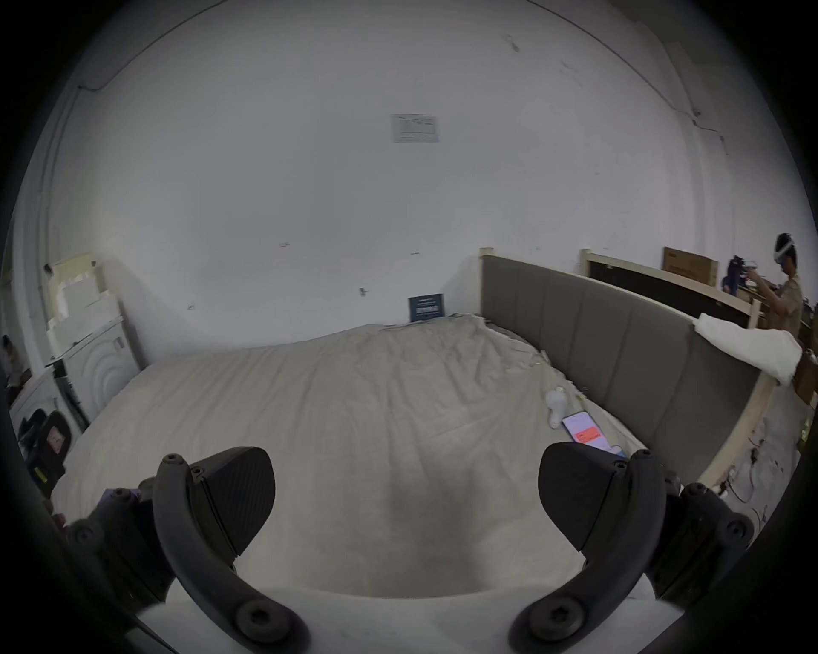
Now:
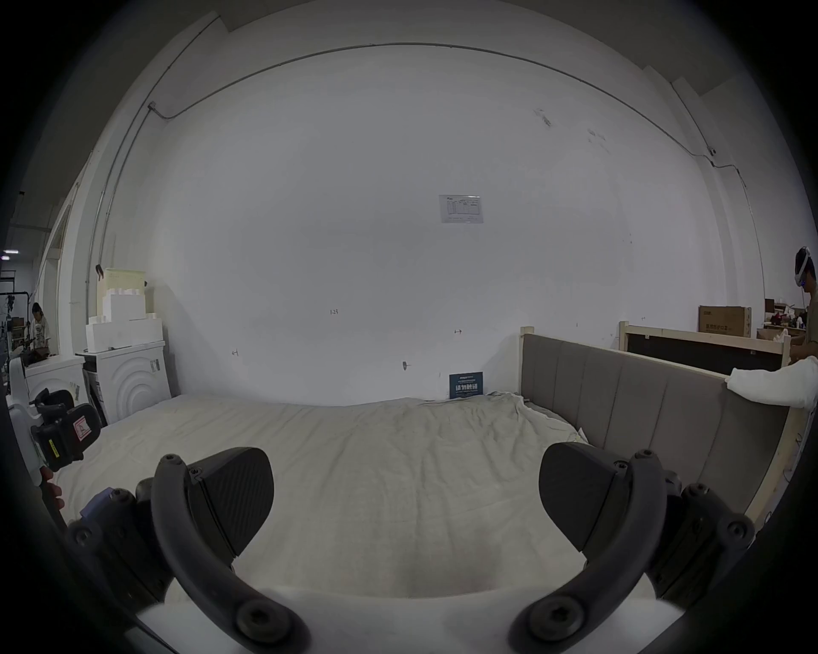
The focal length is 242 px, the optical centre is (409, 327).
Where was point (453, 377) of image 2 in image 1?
[413, 300]
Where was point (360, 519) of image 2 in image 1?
[327, 456]
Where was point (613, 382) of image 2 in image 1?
[577, 304]
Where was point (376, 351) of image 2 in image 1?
[331, 280]
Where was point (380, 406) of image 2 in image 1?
[341, 336]
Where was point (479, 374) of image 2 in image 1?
[439, 296]
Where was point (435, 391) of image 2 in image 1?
[395, 316]
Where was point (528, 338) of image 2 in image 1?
[488, 259]
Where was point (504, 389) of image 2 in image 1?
[464, 310]
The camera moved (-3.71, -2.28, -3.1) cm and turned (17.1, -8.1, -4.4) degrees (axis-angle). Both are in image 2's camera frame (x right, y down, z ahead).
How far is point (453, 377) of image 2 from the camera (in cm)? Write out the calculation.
Same point in image 1: (413, 300)
Lens distortion: small
Without the rotation = (413, 300) rotated by (-17.1, 8.1, 4.4) degrees = (447, 375)
Shift in x = 447 - 453 = -6 px, too small to triangulate
Estimated depth ~ 119.6 cm
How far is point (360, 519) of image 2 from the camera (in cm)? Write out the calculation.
Same point in image 1: (327, 456)
Lens distortion: too large to triangulate
Estimated depth ~ 41.1 cm
